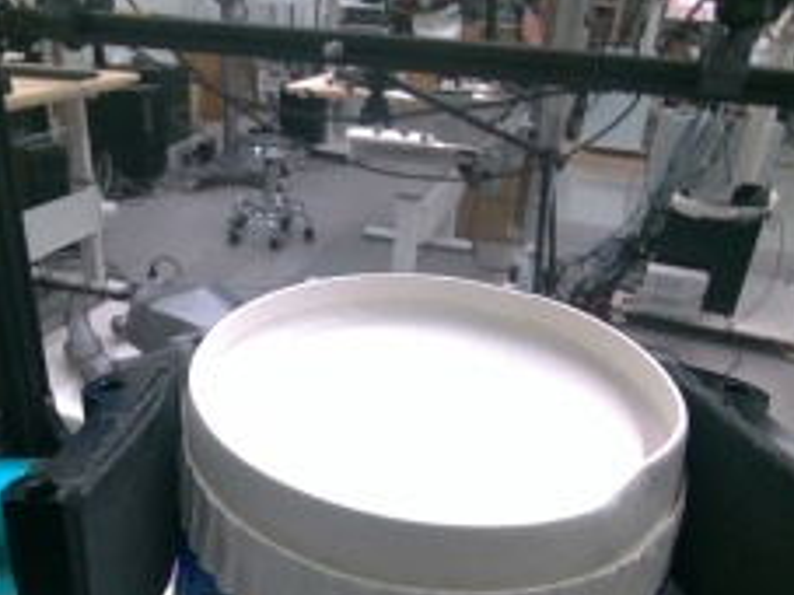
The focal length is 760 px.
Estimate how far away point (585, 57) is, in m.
0.853
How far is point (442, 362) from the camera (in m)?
0.107
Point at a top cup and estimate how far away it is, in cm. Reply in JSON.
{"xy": [428, 565], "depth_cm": 7.3}
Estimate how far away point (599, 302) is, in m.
2.754
